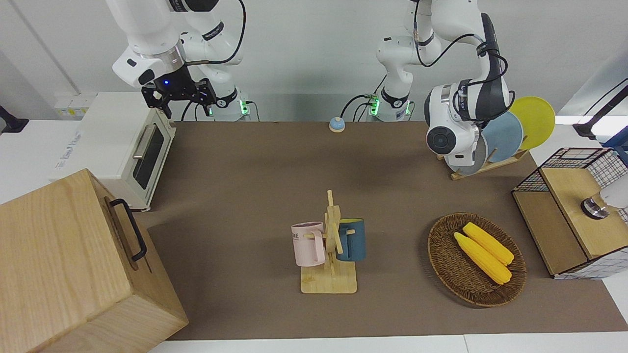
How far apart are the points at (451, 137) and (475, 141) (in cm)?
15.2
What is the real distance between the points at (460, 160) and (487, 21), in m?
0.348
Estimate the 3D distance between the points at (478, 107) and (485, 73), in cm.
8.2
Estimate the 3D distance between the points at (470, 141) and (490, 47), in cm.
22.7
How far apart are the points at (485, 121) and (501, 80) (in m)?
0.243
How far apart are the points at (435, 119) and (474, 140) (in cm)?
15.3
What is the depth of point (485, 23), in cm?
70.6
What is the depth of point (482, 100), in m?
0.680
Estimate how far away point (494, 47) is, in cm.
69.3
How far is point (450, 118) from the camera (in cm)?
73.4
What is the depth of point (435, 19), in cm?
77.3
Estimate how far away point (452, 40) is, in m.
0.785
